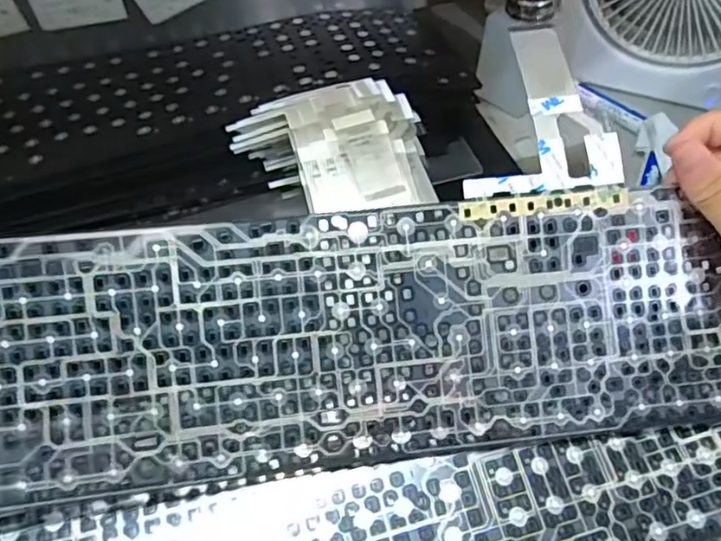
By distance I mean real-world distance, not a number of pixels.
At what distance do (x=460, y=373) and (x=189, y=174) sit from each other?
0.266 meters

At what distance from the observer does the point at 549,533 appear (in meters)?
0.285

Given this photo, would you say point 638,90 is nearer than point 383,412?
No

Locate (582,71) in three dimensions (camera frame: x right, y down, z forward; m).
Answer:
(0.201, -0.179, 0.549)

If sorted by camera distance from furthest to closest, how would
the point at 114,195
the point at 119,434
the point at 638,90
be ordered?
1. the point at 638,90
2. the point at 114,195
3. the point at 119,434

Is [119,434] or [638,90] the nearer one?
[119,434]

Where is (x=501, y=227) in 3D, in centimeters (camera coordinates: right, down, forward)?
(7.1, -2.2, 30.6)

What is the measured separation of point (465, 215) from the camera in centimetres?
30.6

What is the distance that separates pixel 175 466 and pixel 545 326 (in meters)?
0.189

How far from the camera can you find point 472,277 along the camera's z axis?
30.7 centimetres

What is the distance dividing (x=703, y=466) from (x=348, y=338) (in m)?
0.185

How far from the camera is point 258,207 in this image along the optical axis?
49.1 centimetres

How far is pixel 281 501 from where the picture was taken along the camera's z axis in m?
0.300

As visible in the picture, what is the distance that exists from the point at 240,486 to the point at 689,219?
262 mm

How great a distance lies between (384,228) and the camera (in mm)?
306

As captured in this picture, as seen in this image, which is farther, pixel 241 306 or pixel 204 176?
pixel 204 176

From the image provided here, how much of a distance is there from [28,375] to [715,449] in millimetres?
329

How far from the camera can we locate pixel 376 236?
30.6 cm

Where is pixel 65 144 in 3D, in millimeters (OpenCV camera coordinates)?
(-201, -87, 446)

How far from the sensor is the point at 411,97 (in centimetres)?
44.9

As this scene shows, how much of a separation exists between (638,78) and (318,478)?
1.463 feet

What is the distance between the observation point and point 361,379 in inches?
11.95

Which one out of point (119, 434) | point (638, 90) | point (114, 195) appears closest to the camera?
point (119, 434)
